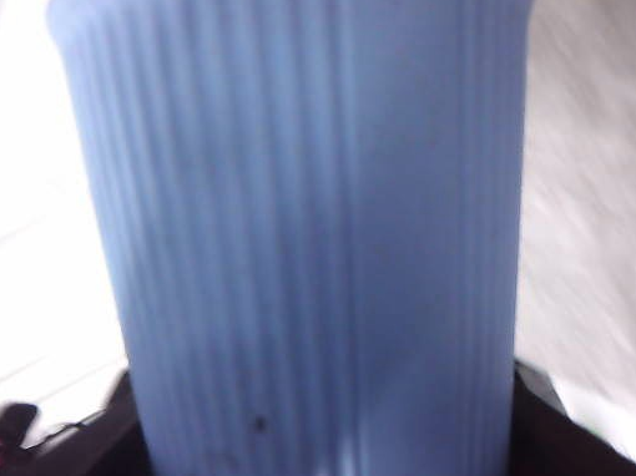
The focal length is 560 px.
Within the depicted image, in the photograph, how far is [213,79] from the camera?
0.061 meters

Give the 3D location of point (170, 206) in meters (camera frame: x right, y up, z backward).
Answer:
(-0.017, 0.004, -0.067)

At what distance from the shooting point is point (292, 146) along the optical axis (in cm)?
6.2

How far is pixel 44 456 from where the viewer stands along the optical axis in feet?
0.256

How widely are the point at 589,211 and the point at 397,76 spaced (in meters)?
0.257

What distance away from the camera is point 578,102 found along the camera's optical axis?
251mm

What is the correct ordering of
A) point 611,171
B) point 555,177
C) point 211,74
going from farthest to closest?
1. point 555,177
2. point 611,171
3. point 211,74

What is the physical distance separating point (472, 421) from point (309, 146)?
0.146ft

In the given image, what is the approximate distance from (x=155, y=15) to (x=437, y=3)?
0.030 m

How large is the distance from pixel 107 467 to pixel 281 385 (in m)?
0.030

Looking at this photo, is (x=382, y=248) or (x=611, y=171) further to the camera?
(x=611, y=171)

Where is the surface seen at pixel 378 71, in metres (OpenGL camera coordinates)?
(0.006, 0.018, -0.061)

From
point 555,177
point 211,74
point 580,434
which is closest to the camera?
point 211,74

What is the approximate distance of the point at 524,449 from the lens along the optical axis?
84mm

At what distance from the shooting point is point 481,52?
0.067m

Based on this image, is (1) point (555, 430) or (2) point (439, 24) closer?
(2) point (439, 24)

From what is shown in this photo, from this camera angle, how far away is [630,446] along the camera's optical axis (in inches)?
14.83

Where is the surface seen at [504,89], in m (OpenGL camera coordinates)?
(0.023, 0.019, -0.071)

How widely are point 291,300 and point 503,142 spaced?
0.111ft

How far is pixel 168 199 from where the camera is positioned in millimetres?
66

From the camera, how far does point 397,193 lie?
0.064m

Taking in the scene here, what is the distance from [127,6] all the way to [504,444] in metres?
0.080
